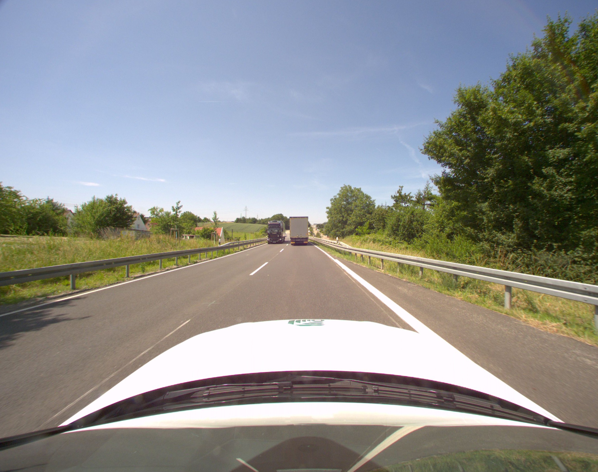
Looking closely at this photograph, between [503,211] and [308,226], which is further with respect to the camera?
[308,226]

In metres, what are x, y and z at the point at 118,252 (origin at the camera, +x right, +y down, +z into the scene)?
(-9.80, 0.91, 11.89)

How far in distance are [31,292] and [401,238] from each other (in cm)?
2890

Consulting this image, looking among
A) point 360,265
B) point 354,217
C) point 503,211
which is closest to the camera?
point 503,211

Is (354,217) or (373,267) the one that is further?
(354,217)

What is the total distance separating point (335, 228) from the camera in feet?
155

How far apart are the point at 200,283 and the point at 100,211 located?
2649 cm

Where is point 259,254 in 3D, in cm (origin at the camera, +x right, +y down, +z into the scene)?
(-366, 162, 1873)

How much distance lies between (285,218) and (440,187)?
20.8 meters

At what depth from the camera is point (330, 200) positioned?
4882 cm

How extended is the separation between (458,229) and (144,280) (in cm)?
1340

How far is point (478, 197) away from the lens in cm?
887

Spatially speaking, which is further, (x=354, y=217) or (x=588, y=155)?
(x=354, y=217)

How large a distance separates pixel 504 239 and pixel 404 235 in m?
20.1

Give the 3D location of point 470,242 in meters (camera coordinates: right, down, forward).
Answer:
(7.66, 0.36, 10.24)

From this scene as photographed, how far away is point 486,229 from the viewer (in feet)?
28.8

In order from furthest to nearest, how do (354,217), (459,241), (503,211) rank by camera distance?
(354,217), (459,241), (503,211)

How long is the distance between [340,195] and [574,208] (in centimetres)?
4162

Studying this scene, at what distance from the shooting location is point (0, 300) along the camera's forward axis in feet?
17.8

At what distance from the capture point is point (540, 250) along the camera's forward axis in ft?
23.9

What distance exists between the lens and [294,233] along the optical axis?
30006mm

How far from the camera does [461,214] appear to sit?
33.1ft

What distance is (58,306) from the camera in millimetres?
5201
